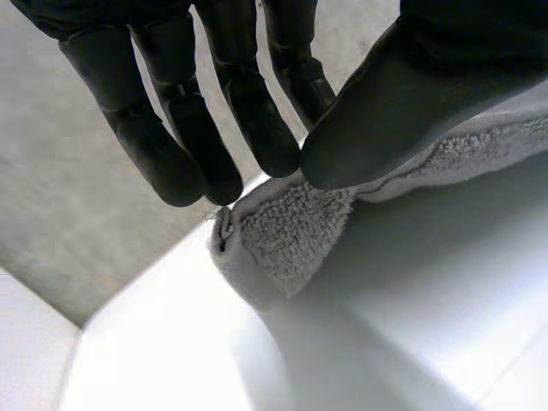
farther from camera (the spot at (421, 344) vs the spot at (73, 185)): the spot at (73, 185)
the spot at (26, 256) vs the spot at (296, 374) farther: the spot at (26, 256)
the spot at (43, 52) vs the spot at (486, 246) nearer: the spot at (486, 246)
